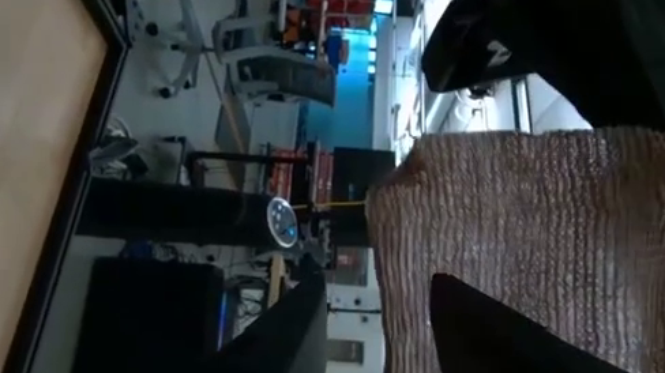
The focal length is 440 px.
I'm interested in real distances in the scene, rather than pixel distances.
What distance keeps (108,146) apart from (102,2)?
173 millimetres

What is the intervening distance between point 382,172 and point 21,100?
248.2 cm

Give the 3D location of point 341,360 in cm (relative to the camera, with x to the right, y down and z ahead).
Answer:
(8.4, 163.0, 404.4)

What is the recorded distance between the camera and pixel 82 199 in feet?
1.716

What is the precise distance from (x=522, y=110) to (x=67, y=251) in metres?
3.111

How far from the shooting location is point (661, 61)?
0.107 m

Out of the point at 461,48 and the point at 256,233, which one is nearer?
the point at 461,48

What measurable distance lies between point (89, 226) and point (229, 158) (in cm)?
218.8

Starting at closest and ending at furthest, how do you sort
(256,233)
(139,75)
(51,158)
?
(51,158) → (256,233) → (139,75)

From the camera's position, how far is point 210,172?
3328 mm

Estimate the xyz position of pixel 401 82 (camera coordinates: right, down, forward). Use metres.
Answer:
(0.725, -1.088, 4.678)

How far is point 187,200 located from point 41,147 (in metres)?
0.531

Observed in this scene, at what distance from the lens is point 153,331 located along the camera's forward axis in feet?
6.280

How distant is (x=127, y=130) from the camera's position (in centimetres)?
233.6

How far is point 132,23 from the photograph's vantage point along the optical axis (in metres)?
0.617

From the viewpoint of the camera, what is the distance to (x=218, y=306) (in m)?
2.035

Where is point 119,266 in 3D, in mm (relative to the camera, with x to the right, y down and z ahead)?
(-1007, 378, 2079)

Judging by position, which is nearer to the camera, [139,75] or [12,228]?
[12,228]

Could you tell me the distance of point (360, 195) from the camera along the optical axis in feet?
8.964

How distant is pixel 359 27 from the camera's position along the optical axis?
4778mm

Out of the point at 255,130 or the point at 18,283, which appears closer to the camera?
the point at 18,283

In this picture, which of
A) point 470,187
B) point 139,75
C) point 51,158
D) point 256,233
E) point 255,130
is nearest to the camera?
point 470,187

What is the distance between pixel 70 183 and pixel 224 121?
12.136 feet
